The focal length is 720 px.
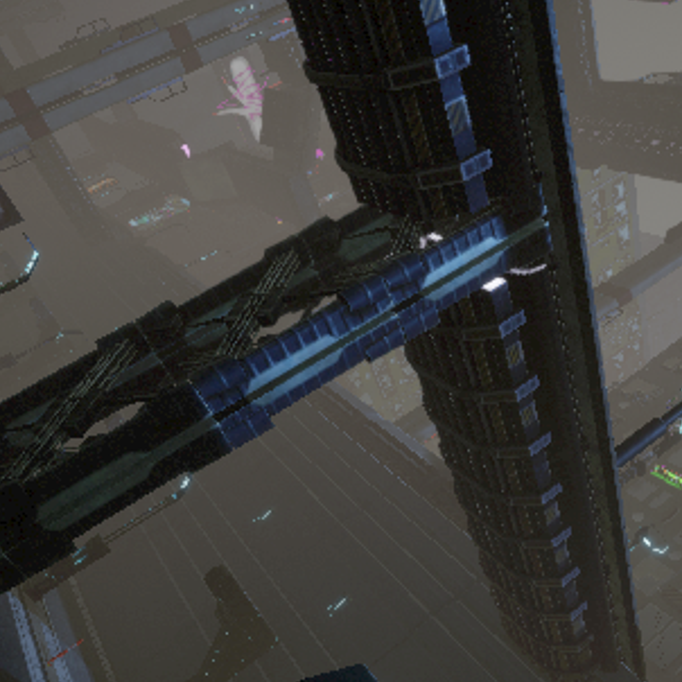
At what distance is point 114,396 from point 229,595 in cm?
1105

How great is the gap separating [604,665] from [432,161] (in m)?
13.8

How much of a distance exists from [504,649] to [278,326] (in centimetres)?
3537

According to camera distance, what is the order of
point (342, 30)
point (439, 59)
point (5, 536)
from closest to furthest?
point (5, 536)
point (439, 59)
point (342, 30)

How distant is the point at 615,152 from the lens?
50740 millimetres

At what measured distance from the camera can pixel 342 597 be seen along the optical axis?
76.0 feet

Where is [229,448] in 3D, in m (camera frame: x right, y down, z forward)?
(-1.50, 1.53, 10.19)

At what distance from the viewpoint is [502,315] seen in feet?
38.9

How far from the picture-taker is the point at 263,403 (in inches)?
403

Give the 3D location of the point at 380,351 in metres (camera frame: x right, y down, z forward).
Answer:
(0.62, 0.20, 10.83)

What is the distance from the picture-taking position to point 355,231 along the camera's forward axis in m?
13.1

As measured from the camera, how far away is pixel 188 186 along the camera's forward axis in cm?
8355

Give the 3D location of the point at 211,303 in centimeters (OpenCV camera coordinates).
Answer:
(-200, -49, 1233)

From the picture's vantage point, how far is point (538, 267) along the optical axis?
38.4ft

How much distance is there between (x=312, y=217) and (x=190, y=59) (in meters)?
20.9

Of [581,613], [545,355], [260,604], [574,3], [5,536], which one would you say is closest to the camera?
[5,536]

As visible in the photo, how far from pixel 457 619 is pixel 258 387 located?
13758 millimetres

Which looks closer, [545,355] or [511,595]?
[545,355]

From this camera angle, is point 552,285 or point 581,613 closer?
point 552,285

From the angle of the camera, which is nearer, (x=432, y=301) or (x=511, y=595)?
(x=432, y=301)

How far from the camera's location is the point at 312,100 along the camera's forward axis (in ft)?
203

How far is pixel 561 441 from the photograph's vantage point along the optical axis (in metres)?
13.4

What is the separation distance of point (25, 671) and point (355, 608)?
9.67 meters
